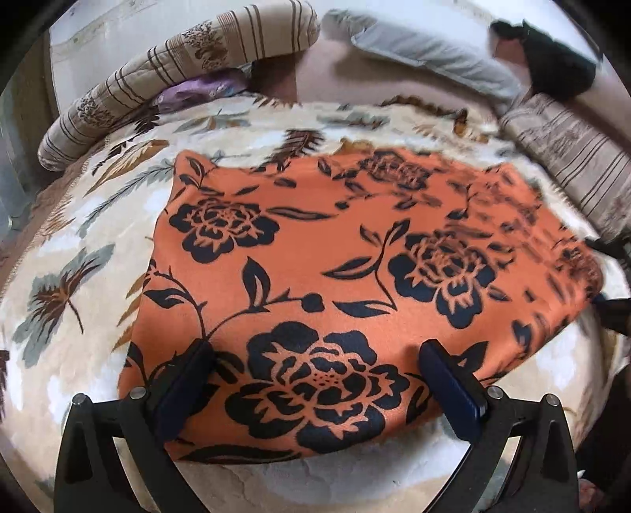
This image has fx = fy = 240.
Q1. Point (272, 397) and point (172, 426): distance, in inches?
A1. 1.8 in.

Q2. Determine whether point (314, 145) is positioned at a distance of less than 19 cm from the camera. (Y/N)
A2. N.

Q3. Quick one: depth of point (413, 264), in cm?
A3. 13.7 cm.

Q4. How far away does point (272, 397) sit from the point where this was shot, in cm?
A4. 9.2 cm.

